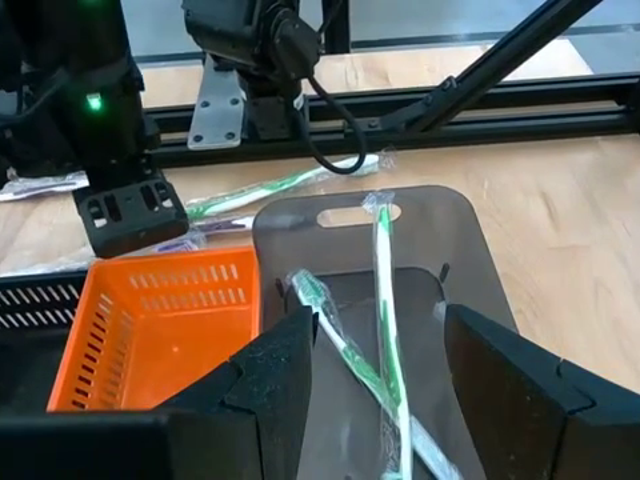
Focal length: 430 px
Would the orange basket @ [168, 306] be right of centre in a horizontally flipped copy of this image? -> yes
To find the orange basket @ [168, 306] in a copy of this photo rotated 180 degrees, should you look on the right or left? -> right
